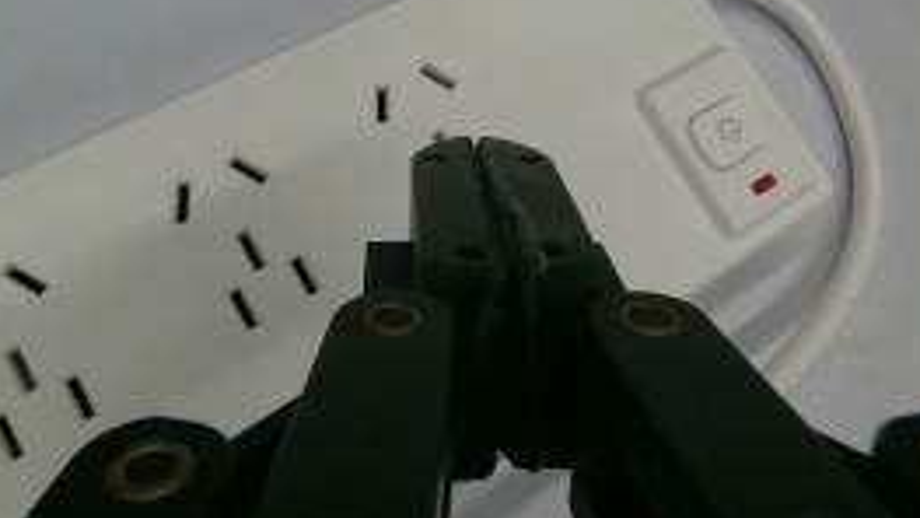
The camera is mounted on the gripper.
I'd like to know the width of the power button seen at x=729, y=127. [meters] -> Maybe 0.012 meters.
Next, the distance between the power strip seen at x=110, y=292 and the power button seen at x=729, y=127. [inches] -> roughly 5.2 inches
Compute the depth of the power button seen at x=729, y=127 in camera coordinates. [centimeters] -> About 16.8 centimeters.
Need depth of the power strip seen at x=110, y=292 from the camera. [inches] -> 5.4 inches, roughly.
